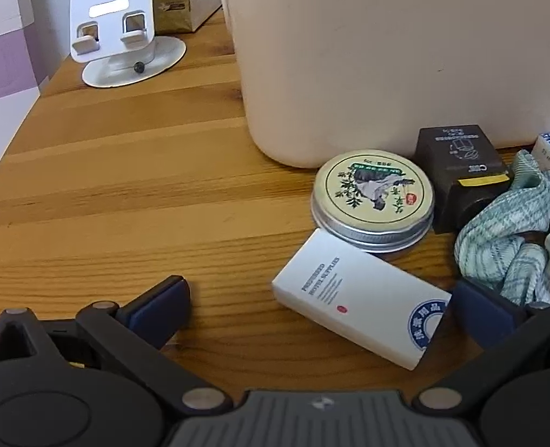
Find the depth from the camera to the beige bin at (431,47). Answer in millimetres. 141 mm.
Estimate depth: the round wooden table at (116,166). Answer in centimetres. 22 cm from the camera.
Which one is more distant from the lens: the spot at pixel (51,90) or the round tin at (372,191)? The farther one is the spot at pixel (51,90).
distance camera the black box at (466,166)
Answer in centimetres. The camera is 16 cm from the black box at (466,166).
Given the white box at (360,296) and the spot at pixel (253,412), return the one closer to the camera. The spot at pixel (253,412), by the look of it.
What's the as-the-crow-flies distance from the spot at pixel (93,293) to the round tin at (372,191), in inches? Best guess: 5 in.
